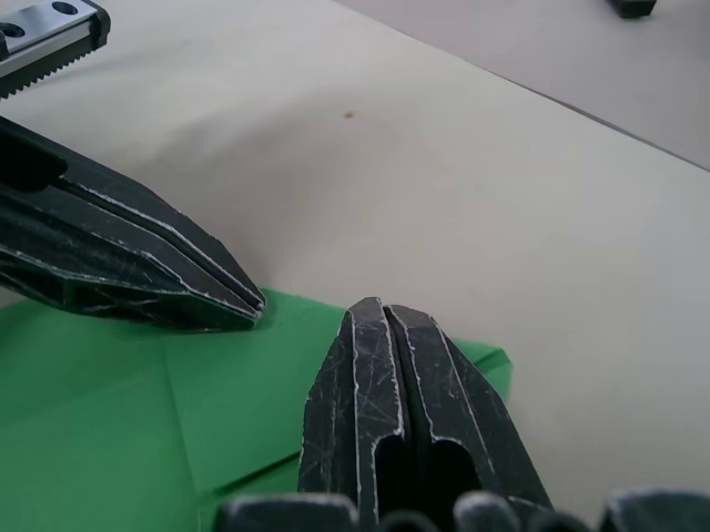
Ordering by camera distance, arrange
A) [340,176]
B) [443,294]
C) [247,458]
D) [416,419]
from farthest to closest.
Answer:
[340,176]
[443,294]
[247,458]
[416,419]

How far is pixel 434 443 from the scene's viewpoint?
5.7 cm

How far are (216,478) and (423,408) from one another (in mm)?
51

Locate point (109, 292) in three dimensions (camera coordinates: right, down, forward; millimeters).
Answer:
(-54, 6, 95)

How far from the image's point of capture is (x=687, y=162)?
0.495 ft

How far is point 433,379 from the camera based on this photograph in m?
0.065

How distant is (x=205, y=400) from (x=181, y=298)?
24 mm

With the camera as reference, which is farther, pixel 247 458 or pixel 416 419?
pixel 247 458

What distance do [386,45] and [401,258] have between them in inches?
5.41

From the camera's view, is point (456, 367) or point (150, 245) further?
point (150, 245)

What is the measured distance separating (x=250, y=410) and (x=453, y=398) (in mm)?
52

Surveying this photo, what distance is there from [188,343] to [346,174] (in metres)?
0.079

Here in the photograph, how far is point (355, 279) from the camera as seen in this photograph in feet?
0.407

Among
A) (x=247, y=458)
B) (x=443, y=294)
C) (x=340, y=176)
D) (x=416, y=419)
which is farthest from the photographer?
(x=340, y=176)

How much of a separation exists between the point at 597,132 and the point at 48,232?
17.9 centimetres

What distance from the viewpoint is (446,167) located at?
6.09 inches

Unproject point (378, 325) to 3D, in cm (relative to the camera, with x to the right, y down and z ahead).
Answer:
(0.4, 1.1, 7.9)

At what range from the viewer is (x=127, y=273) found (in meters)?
0.095

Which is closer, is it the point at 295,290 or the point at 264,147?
the point at 295,290

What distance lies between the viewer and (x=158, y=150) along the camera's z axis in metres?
0.168

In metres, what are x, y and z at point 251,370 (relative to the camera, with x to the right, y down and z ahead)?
(-0.025, 0.026, 0.103)

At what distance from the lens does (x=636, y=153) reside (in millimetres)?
155

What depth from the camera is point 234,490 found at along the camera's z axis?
8.6 cm
